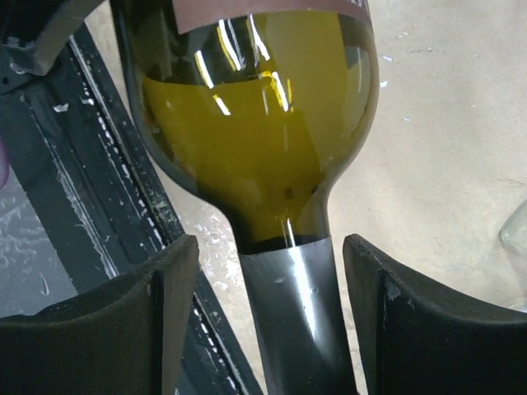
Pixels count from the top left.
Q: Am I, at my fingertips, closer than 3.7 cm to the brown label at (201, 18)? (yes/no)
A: no
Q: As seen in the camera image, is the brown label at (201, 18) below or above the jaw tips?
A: above
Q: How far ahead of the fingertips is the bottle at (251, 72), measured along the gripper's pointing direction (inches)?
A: approximately 0.2 in
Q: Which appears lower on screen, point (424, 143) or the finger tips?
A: the finger tips
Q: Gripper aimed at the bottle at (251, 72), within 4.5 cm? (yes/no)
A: no
